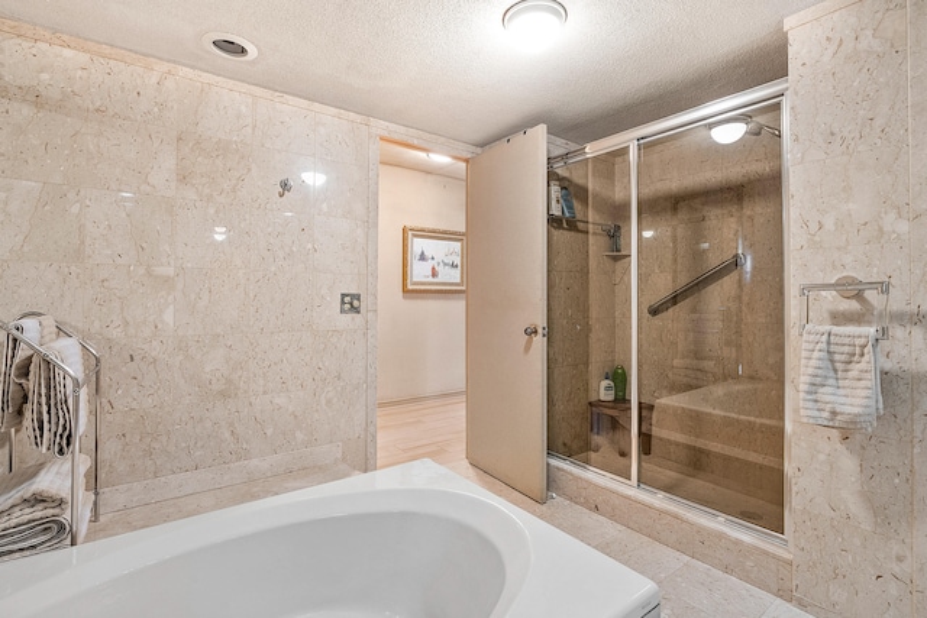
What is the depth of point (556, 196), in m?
2.653
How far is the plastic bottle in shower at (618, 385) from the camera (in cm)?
269.3
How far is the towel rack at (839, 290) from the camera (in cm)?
144.6
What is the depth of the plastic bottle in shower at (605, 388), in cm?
276.2
